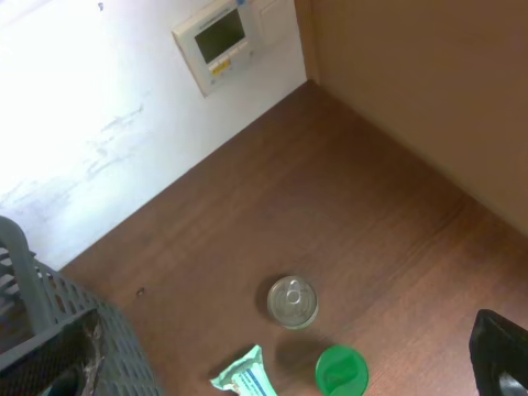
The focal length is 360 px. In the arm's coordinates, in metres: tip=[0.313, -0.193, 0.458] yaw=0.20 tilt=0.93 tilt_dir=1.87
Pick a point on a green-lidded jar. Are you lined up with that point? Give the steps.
Green-lidded jar: pixel (341, 366)
Going straight down, the gripper lands at: (335, 375)
Offset right in the image ≈ 0.008 m
Offset up in the image ≈ 0.011 m
Image right, in the arm's axes = (cos(yaw), sin(yaw)) = (cos(0.20), sin(0.20)) = (0.980, 0.199)
Image up, in the arm's axes = (-sin(yaw), cos(yaw)) = (-0.199, 0.980)
Move = offset right * image right + offset up * image up = 0.008 * (0.980, 0.199) + 0.011 * (-0.199, 0.980) = (0.006, 0.012) m
Goal = tip + move = (0.313, -0.193) + (0.006, 0.012) = (0.319, -0.181) m
Distance to move = sqrt(0.006^2 + 0.012^2) = 0.013 m
Lined up (within 0.02 m)? 0.013 < 0.02, so yes
